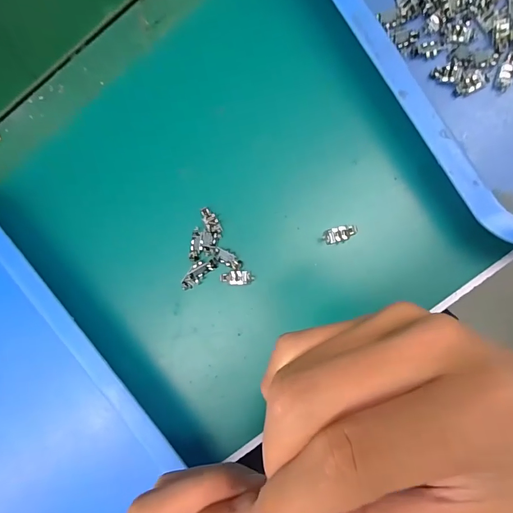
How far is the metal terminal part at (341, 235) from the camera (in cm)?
29.1
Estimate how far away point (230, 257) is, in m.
0.30
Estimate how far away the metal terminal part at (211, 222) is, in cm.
29.9
